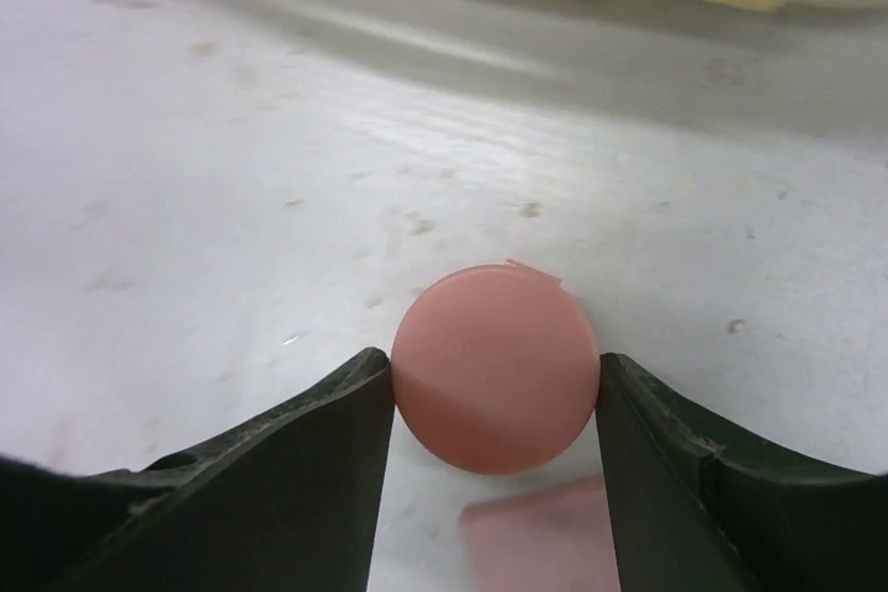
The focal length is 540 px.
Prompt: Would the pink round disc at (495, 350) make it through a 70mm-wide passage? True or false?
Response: true

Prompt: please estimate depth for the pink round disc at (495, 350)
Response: about 13.0cm

